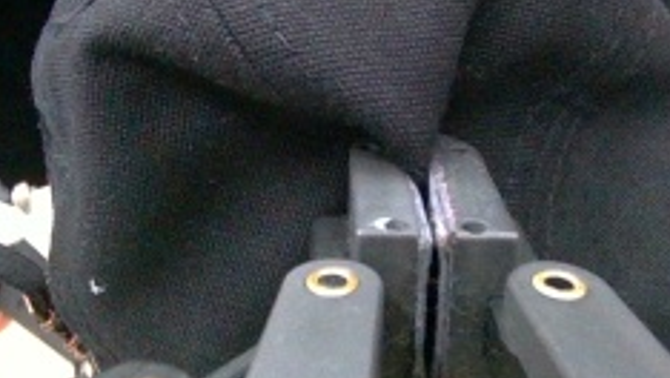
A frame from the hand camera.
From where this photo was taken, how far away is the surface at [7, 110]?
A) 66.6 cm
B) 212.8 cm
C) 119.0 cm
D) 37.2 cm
C) 119.0 cm
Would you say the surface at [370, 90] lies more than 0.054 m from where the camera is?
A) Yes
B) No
A) Yes
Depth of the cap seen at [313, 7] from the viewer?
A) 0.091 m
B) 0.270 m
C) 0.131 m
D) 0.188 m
A) 0.091 m
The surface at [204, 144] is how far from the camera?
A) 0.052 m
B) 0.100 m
B) 0.100 m
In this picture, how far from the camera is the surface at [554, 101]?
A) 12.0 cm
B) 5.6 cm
A) 12.0 cm
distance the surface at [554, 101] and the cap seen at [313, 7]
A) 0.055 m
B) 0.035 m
A) 0.055 m
